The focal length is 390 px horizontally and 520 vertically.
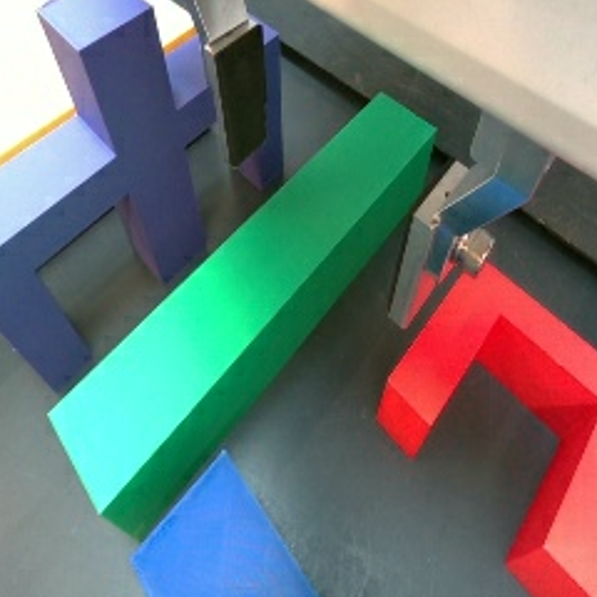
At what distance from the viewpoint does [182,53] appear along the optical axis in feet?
0.601

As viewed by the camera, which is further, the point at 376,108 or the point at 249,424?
the point at 376,108

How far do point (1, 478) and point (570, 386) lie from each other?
23.7cm

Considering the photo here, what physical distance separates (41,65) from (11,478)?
0.525 feet

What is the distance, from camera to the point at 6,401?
0.179 meters

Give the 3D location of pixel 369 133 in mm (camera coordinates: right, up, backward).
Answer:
(37, 65, -203)

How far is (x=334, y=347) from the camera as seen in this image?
0.625 feet

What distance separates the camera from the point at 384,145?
0.653 ft

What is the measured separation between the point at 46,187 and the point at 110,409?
0.221 feet

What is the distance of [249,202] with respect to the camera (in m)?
0.233

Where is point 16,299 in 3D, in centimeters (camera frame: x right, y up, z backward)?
(-10.7, 0.0, -14.5)

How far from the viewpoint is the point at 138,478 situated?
13.1 centimetres

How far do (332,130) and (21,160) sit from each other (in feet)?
0.583

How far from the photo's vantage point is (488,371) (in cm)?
18.4

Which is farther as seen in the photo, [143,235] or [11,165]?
[143,235]

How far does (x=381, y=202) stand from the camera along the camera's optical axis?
190 millimetres

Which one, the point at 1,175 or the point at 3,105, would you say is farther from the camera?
the point at 3,105

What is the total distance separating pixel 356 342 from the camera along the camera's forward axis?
0.628 ft

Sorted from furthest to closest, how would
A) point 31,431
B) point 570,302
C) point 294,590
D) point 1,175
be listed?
point 570,302 > point 31,431 > point 1,175 > point 294,590

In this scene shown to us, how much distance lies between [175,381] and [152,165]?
73 millimetres

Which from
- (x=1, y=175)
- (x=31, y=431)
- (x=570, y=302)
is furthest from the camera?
(x=570, y=302)

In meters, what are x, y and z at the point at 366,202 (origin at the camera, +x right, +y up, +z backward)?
(0.032, 0.034, -0.181)

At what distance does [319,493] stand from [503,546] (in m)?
0.073
